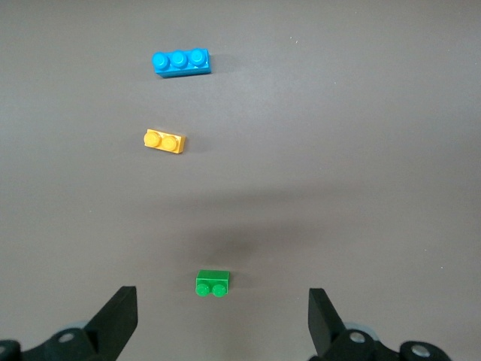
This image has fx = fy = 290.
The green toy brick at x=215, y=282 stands 0.05 m high.
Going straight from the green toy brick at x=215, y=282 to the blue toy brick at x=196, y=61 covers 0.40 m.
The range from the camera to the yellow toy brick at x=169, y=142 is 0.51 m.
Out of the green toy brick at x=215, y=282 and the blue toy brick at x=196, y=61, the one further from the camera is the green toy brick.
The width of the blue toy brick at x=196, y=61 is 0.05 m.
